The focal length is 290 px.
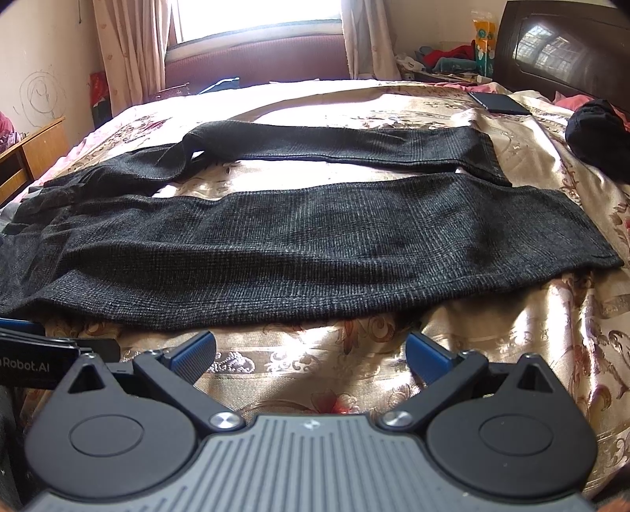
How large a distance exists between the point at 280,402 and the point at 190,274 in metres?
0.109

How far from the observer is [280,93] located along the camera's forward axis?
0.842 metres

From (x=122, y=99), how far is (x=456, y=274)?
247.5cm

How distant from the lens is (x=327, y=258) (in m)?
0.185

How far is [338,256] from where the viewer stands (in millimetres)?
192

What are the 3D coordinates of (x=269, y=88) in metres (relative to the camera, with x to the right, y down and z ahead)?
(-0.163, -0.703, 1.000)

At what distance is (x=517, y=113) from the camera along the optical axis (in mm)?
650

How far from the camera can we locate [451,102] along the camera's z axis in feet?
2.168

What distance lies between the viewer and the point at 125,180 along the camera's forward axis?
0.984 ft

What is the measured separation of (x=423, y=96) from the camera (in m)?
0.692

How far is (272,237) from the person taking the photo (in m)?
0.222

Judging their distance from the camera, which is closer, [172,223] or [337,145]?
[172,223]

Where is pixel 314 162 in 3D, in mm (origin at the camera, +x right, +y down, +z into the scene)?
(4, -124, 338)

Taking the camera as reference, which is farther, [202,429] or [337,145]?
[337,145]

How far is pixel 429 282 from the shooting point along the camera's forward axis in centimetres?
16.7

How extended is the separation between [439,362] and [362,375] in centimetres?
5.2

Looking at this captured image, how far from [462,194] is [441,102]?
59.1cm

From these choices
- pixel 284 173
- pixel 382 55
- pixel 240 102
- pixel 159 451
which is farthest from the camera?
pixel 382 55

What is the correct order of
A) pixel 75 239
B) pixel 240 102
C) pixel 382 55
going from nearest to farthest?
pixel 75 239
pixel 240 102
pixel 382 55

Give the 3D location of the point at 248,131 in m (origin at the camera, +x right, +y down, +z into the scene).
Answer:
(-0.085, -0.182, 0.361)

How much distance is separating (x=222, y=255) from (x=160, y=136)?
600 mm

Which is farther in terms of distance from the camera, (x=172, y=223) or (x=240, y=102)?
(x=240, y=102)

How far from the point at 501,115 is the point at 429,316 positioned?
832 millimetres
